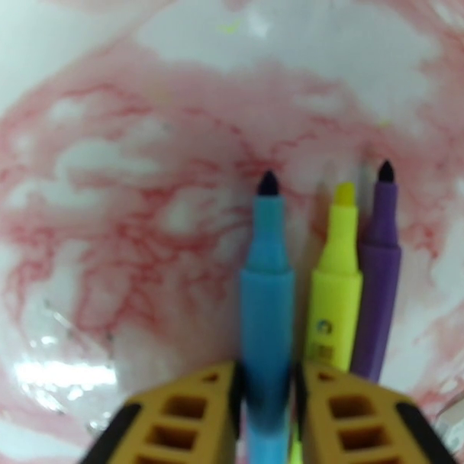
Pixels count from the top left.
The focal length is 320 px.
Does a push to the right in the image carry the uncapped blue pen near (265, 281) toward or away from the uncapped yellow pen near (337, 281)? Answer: toward
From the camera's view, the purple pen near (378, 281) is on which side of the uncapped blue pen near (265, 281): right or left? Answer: right
